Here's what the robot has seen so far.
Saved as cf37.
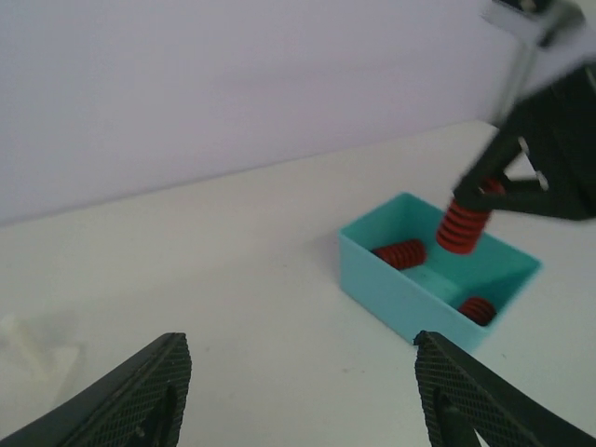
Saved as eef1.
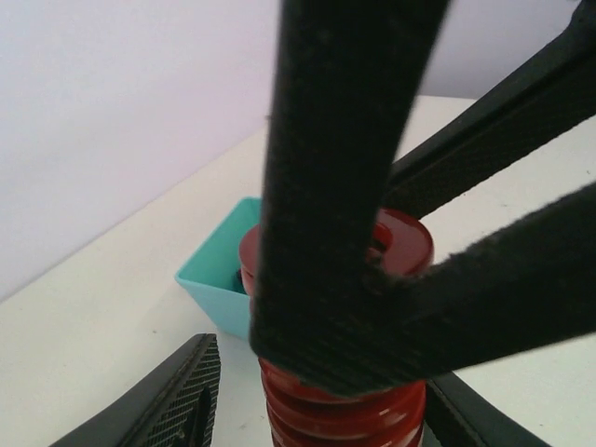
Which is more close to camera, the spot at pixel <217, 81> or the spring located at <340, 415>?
Looks like the spring located at <340, 415>.
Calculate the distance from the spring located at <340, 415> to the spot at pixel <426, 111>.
I get 21.2 in.
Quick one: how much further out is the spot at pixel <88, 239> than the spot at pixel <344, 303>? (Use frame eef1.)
Around 16.4 in, I think.
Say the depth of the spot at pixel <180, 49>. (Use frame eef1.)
That's 18.8 in.
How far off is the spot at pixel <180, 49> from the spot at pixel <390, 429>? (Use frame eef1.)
Roughly 20.5 in.
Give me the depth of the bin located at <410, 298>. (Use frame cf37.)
11.1 in or so.
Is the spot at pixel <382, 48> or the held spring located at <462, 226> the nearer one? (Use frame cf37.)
Looks like the held spring located at <462, 226>.
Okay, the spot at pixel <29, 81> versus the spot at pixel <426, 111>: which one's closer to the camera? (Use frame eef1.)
Should be the spot at pixel <29, 81>.
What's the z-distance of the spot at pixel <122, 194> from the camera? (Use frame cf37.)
Estimated at 18.6 in.
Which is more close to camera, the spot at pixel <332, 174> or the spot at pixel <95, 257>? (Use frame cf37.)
Should be the spot at pixel <95, 257>.
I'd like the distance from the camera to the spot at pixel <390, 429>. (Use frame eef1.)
Maybe 2.7 in.
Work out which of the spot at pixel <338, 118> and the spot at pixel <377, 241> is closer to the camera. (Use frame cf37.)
The spot at pixel <377, 241> is closer to the camera.
